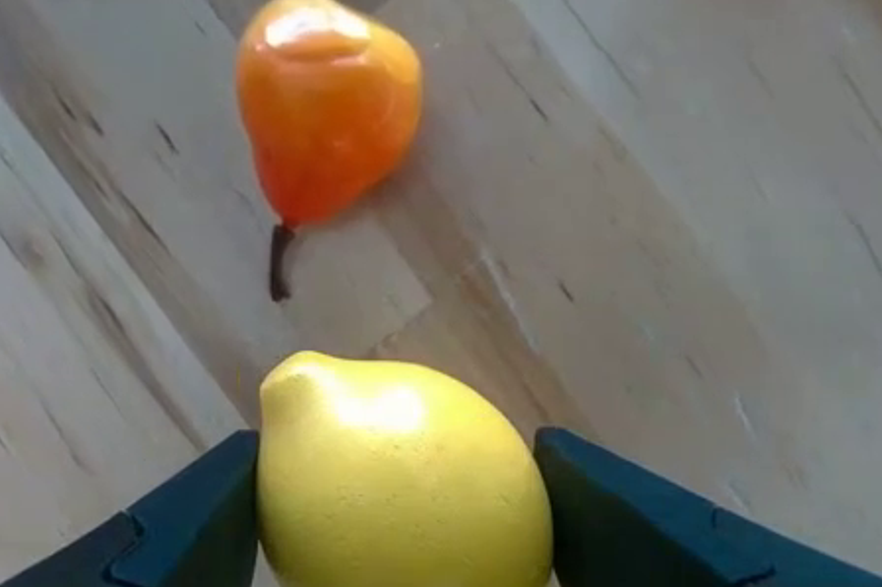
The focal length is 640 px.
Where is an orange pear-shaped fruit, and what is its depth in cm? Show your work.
Position in the image: (327, 64)
Opposite edges: (253, 151), (418, 123)
Size in the image = √((418 − 253)² + (151 − 123)²) = 167 px
Physical size ≈ 2.7 cm
Distance from the camera = focal length × physical size ÷ size in the image = 640 × 2.7 ÷ 167 = 10.3 cm
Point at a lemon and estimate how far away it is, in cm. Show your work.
Position in the image: (406, 530)
Opposite edges: (258, 510), (550, 519)
Size in the image = √((550 − 258)² + (519 − 510)²) = 292 px
Physical size ≈ 4.1 cm
Distance from the camera = focal length × physical size ÷ size in the image = 640 × 4.1 ÷ 292 = 9.0 cm
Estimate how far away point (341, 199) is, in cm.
11.0
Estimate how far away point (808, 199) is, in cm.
11.3
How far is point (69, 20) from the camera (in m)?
0.127
